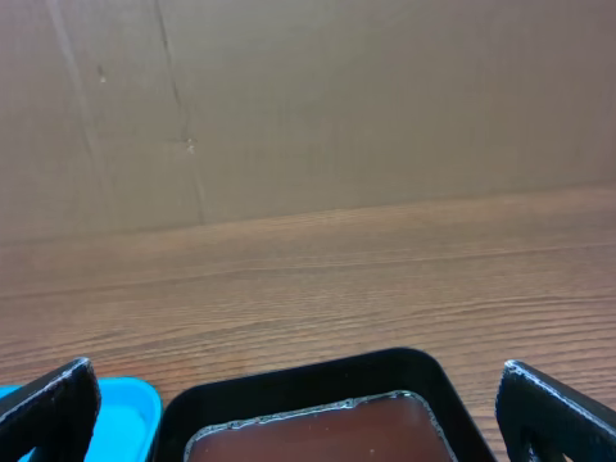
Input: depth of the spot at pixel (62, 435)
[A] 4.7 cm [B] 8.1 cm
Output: B
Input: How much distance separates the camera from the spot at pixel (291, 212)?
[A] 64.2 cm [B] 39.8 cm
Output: A
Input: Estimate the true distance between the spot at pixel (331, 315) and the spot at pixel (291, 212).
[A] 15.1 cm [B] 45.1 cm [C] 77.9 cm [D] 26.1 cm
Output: D
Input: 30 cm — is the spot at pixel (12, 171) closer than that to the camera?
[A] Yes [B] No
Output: B
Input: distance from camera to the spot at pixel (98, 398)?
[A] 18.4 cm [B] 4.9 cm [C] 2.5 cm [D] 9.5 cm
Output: D
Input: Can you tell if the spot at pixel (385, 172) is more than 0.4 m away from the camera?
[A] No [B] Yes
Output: B
